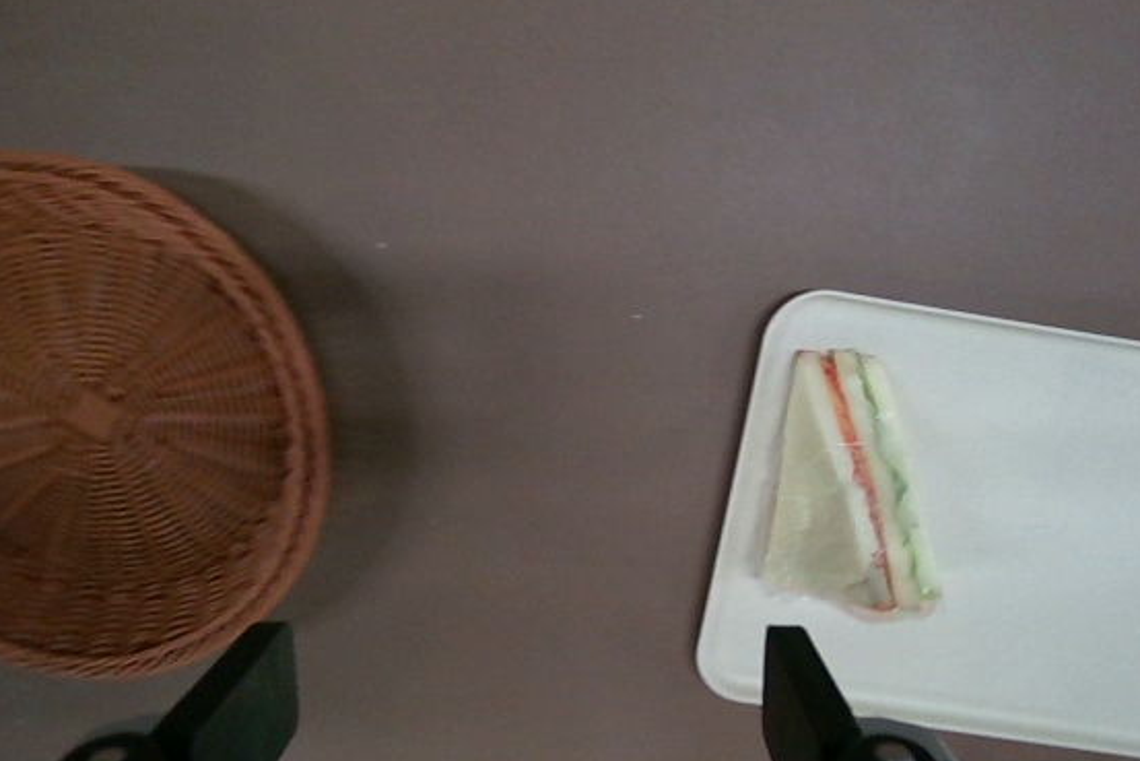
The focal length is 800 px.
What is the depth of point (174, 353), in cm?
45.1
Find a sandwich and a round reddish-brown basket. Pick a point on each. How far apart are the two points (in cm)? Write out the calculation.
Sandwich: pixel (848, 543), depth ≈ 44.7 cm
Round reddish-brown basket: pixel (128, 419), depth ≈ 46.1 cm
Difference in the image plane ≈ 41.7 cm
Depth difference = 46.1 − 44.7 = 1.4 cm
Straight-line distance = √(difference in the image plane² + depth difference²) = √(41.7² + 1.4²) = 41.7 cm
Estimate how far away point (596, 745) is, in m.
0.529
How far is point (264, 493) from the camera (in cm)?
47.3
